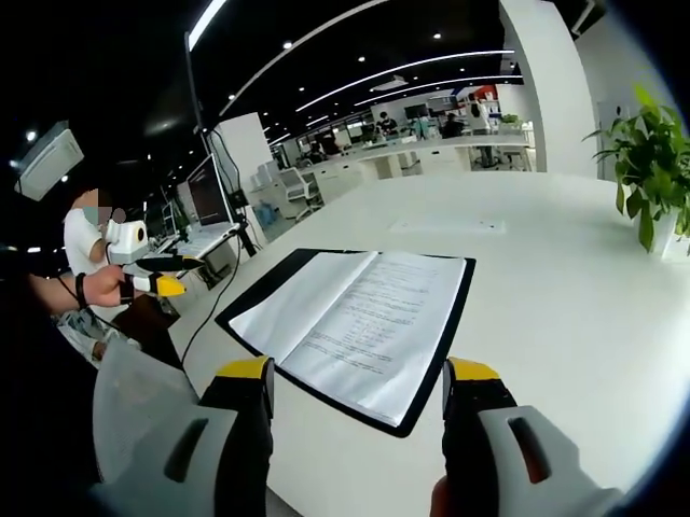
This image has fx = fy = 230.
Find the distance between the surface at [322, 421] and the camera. about 20.9 centimetres
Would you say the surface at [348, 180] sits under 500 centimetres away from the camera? yes
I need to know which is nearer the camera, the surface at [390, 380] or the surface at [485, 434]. the surface at [485, 434]
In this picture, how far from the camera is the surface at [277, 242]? about 77.6 centimetres
